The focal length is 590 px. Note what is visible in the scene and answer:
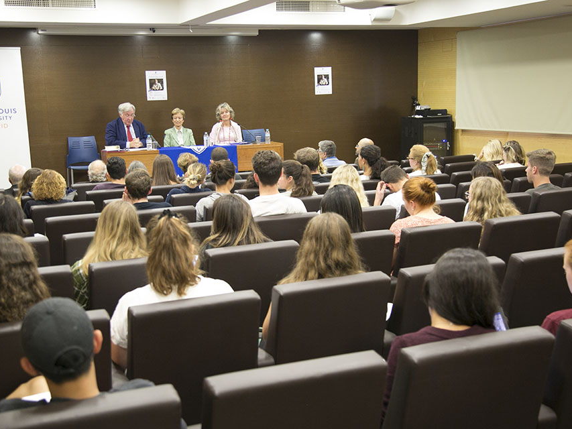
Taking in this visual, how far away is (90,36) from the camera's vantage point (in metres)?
10.1

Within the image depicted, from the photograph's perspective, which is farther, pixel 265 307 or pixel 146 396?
pixel 265 307

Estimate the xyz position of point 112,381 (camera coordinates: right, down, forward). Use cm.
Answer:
(-71, 68, 242)

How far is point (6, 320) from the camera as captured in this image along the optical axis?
2100 millimetres

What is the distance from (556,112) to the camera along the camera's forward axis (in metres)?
10.0

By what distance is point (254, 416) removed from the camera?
164 centimetres

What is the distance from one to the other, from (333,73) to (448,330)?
34.2ft

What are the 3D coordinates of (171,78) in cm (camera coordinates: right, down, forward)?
(-207, -247, 1074)

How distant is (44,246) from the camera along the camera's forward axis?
11.5 feet

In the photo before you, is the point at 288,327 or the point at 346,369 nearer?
the point at 346,369

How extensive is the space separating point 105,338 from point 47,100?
8.85 m

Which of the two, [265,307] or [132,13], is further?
[132,13]

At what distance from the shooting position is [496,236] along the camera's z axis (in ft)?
12.4

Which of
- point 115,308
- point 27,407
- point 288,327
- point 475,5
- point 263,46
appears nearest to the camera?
point 27,407

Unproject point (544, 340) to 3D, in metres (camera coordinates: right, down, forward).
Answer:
(0.84, 0.41, 1.93)

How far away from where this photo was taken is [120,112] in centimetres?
950

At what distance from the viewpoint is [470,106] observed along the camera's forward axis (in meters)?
11.7

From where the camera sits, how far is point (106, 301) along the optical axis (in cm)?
290

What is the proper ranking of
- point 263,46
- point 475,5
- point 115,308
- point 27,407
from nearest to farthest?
point 27,407 → point 115,308 → point 475,5 → point 263,46

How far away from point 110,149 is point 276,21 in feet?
12.0

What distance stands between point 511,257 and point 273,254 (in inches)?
47.9

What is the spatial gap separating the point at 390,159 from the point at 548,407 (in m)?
10.9

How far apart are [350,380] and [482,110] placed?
10.6 m
